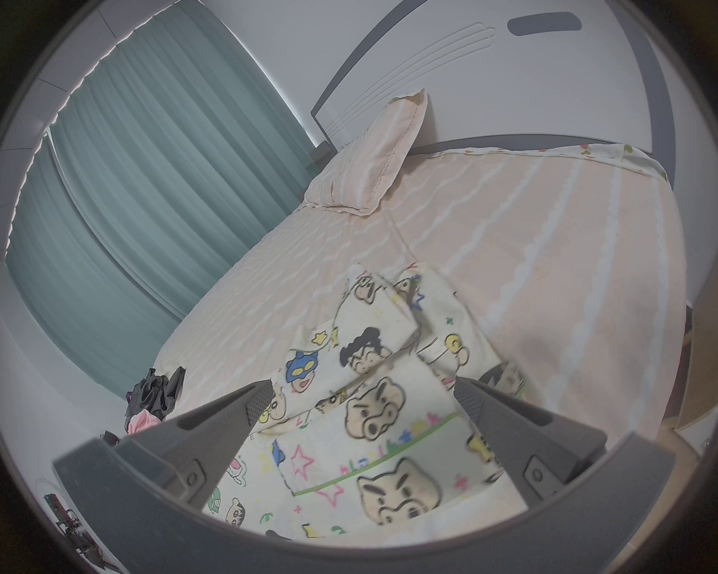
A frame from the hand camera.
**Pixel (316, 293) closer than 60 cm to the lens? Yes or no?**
Yes

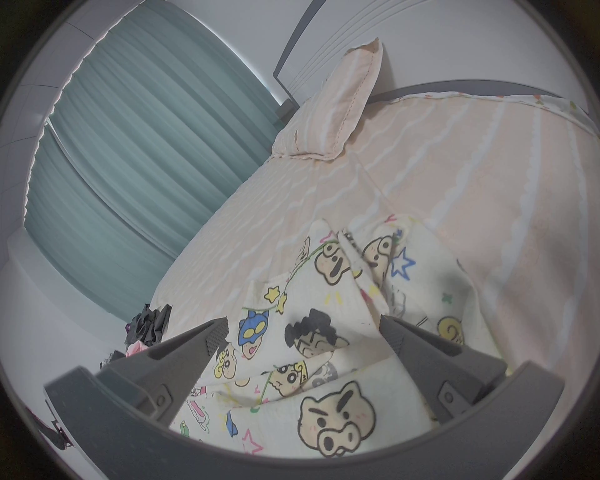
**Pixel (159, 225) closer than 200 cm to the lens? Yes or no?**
Yes

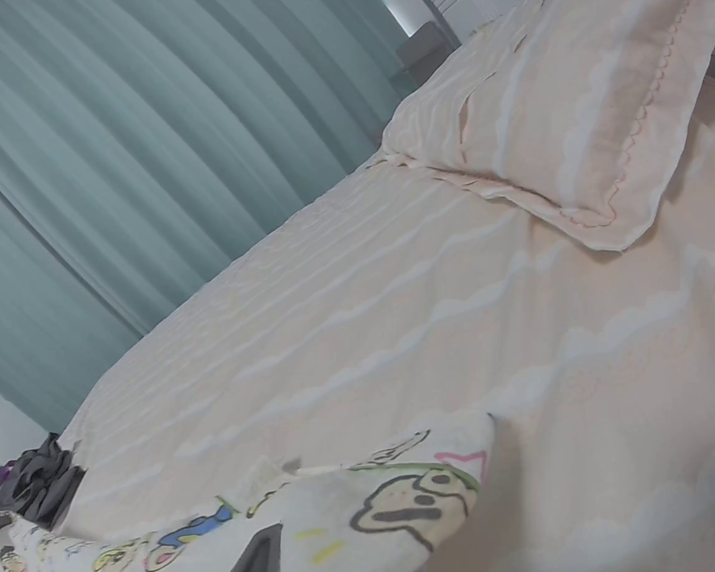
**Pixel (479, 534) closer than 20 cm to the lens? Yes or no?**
Yes

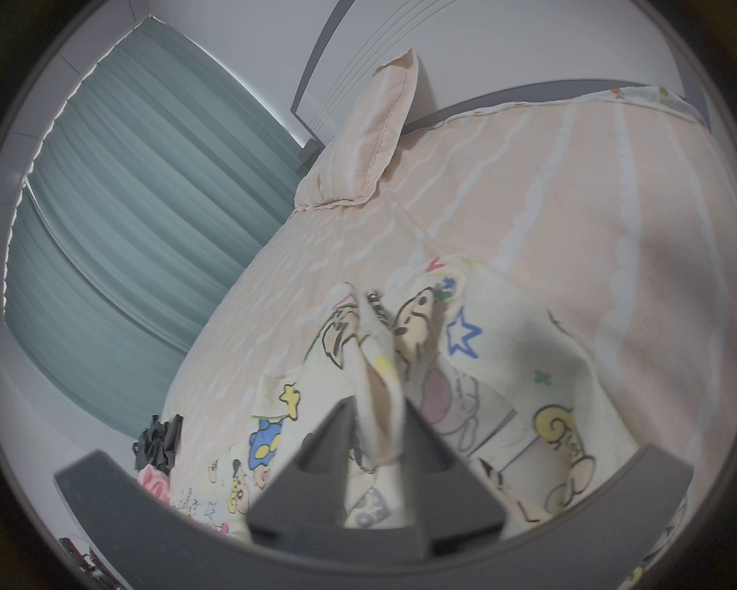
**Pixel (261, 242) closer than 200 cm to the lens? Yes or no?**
Yes

